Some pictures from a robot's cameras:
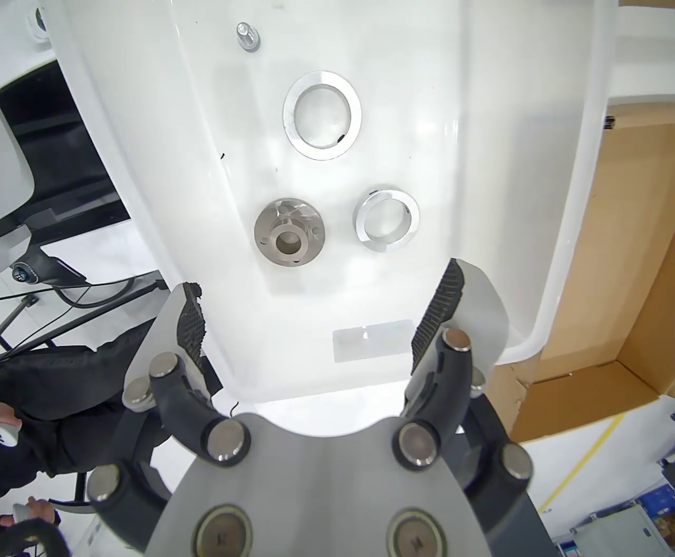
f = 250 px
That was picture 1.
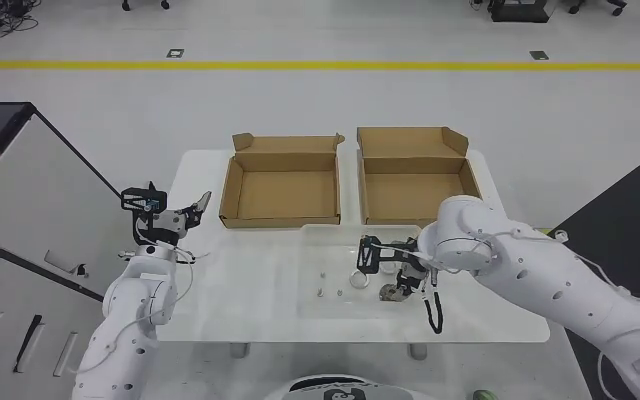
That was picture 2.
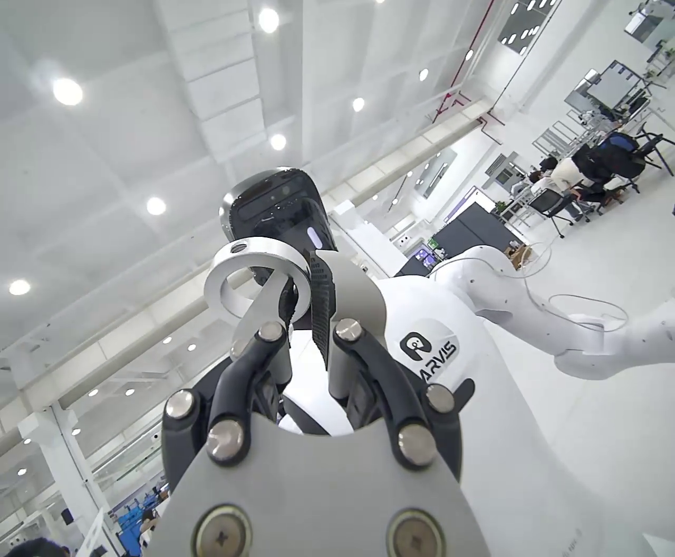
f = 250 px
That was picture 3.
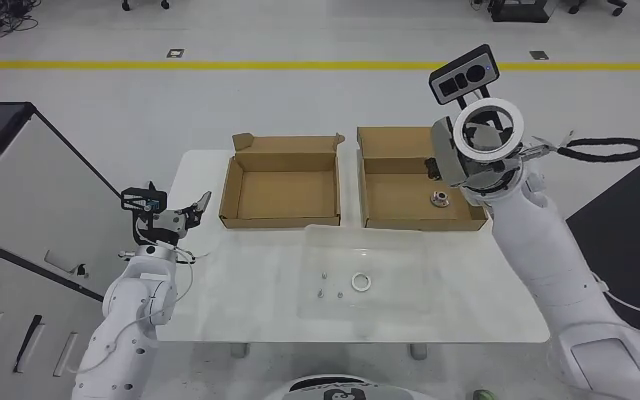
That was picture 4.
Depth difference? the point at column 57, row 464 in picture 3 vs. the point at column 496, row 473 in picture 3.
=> 119.6 inches
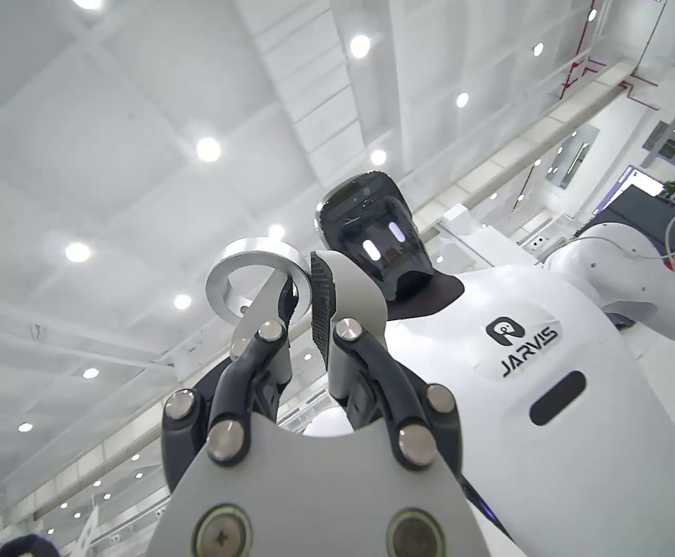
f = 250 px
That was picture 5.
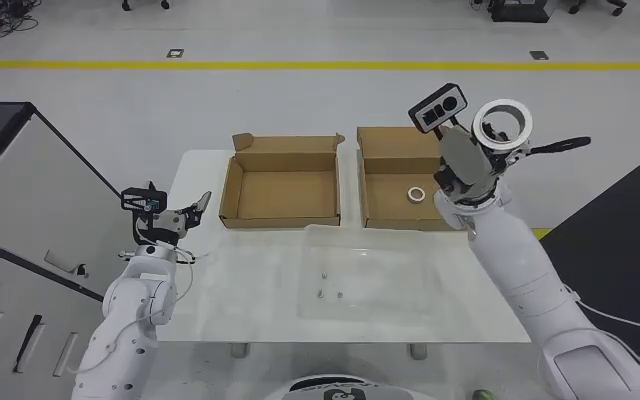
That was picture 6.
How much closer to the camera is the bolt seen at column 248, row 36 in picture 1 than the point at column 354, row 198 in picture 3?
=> 183.1 inches
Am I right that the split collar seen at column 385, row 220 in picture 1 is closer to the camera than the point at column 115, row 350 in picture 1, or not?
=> Yes
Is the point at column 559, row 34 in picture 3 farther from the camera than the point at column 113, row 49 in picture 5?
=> Yes
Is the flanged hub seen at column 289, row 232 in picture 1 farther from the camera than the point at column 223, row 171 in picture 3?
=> No
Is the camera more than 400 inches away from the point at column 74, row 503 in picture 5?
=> No
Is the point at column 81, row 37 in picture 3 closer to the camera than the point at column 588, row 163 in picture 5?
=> Yes
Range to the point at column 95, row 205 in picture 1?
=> 21.3 inches
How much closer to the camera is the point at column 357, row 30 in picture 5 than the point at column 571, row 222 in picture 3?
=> 64.1 inches
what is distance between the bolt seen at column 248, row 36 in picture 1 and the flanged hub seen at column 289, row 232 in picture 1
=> 4.9 inches
